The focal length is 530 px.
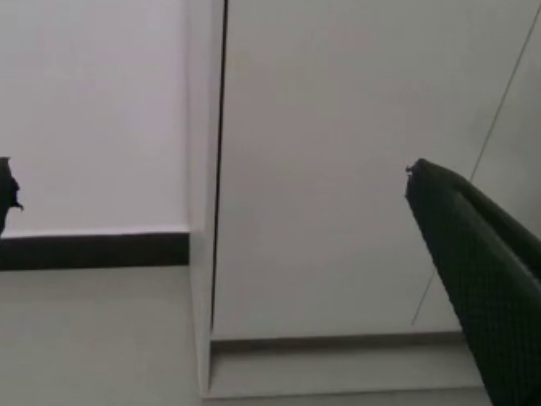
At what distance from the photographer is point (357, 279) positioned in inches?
19.43

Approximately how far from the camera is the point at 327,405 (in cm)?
60.2

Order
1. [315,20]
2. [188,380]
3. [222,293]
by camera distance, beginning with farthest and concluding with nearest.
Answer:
[188,380] > [222,293] > [315,20]

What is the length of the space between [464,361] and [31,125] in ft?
1.87

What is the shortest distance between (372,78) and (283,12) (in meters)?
0.08

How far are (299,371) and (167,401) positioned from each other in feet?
0.50

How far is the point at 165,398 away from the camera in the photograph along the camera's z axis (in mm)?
573

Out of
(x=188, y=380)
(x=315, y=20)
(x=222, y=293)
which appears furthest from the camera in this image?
(x=188, y=380)

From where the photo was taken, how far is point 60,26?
0.51 m

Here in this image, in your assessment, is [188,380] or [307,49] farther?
[188,380]

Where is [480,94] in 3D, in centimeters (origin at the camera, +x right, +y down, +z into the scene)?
(14.2, -7.6, 39.7)

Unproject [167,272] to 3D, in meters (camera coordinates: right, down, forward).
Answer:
(-0.139, 0.092, 0.689)

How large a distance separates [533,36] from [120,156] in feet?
1.37

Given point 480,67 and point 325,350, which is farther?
point 325,350

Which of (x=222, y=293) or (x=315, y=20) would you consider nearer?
(x=315, y=20)

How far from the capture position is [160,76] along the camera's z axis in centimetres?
55.9

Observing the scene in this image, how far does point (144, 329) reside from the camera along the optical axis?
2.060 ft

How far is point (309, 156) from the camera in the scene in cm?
39.7

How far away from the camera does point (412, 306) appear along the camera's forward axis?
53.6 centimetres

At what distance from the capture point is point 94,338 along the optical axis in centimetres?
60.8

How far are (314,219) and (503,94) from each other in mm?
158

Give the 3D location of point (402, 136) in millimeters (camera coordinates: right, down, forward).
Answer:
(92, -48, 405)

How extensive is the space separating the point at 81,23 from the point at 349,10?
0.30 meters
